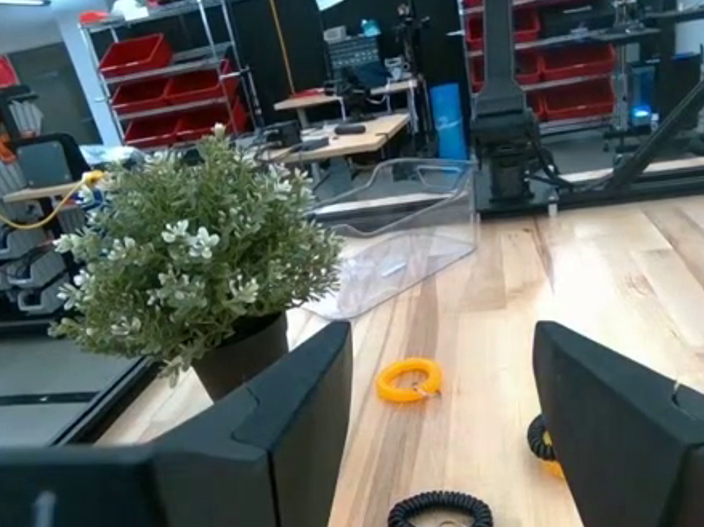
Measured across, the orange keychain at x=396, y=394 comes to 5.5cm.
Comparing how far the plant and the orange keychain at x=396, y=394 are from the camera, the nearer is the plant.
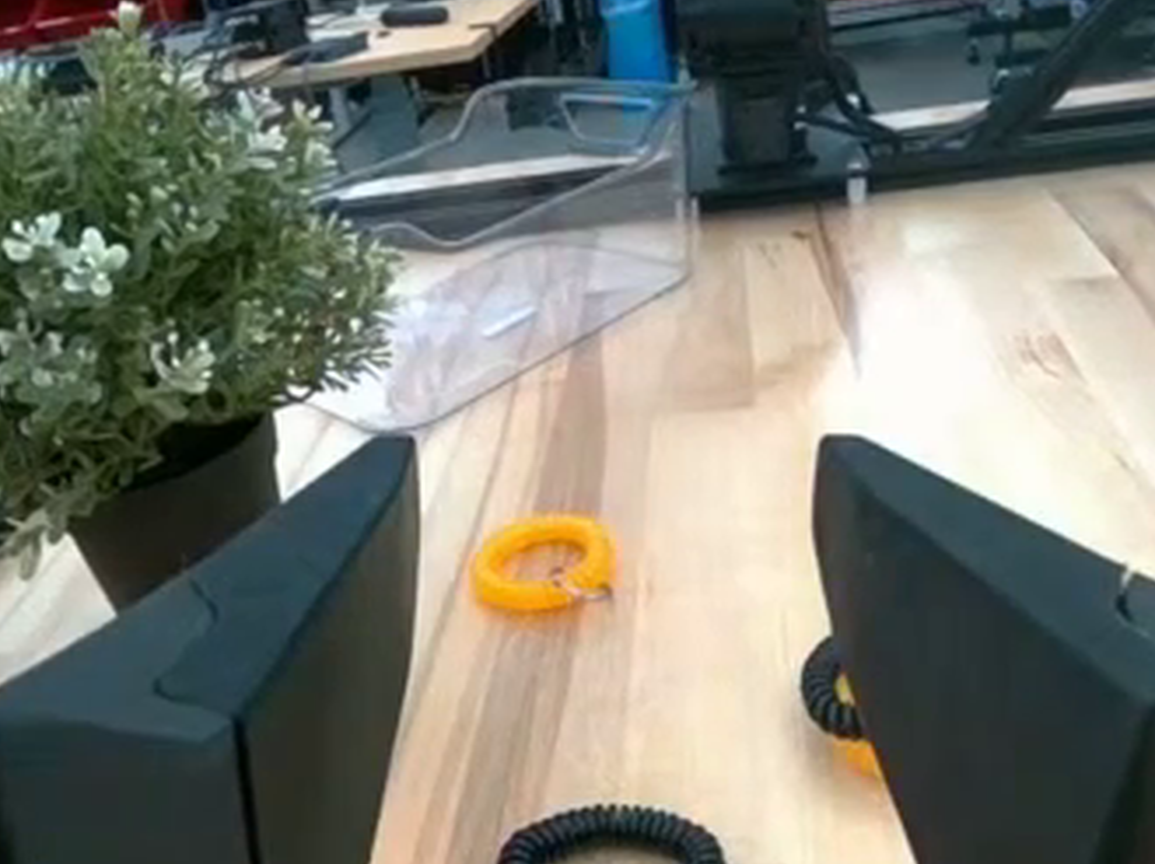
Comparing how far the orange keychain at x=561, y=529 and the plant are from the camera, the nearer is the plant.
